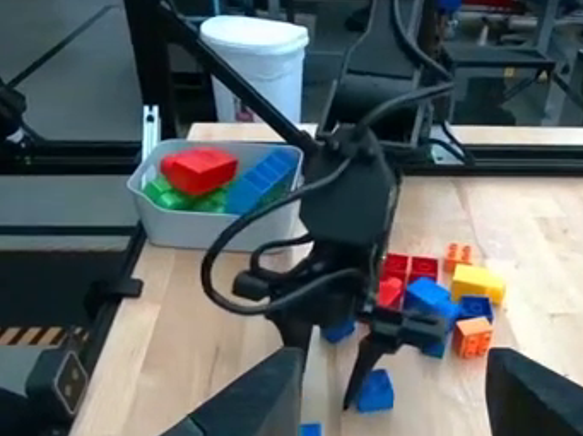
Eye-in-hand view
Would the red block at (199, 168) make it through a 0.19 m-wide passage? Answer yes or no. yes
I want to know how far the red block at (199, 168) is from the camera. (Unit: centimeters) 65.9 cm
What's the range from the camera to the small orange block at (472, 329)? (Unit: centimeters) 54.3 cm
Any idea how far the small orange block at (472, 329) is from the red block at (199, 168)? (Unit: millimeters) 365 mm
